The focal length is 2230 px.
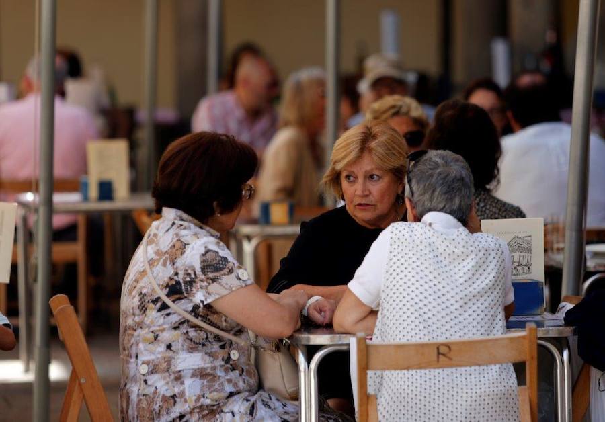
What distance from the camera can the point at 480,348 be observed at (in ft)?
17.3

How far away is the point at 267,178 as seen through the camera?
44.7 feet

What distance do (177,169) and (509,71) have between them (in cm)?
1493

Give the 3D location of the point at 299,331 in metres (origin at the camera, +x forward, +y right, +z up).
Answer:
(6.15, -0.01, -0.33)

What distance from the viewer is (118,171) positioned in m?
13.0

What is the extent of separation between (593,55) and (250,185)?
5.11 ft

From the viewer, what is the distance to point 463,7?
2413cm

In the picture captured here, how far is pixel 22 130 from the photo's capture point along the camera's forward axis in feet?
45.5

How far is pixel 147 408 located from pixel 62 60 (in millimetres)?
10459

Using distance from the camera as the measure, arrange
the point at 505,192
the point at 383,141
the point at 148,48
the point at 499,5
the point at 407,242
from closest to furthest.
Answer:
the point at 407,242
the point at 383,141
the point at 505,192
the point at 148,48
the point at 499,5

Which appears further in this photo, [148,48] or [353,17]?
[353,17]

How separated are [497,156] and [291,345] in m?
1.79

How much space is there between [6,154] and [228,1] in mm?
13306

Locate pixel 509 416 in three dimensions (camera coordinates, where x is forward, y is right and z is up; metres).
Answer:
(5.60, 0.52, -0.52)

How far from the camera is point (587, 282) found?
8606mm

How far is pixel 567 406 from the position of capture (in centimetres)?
624

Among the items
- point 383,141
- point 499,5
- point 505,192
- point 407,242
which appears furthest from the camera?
point 499,5

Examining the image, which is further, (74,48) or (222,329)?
(74,48)

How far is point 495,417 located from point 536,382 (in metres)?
0.14

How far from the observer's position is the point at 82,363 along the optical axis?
5.92 meters

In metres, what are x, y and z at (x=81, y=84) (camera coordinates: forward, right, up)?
(19.23, -1.91, 1.09)

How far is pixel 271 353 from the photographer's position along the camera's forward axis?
644cm
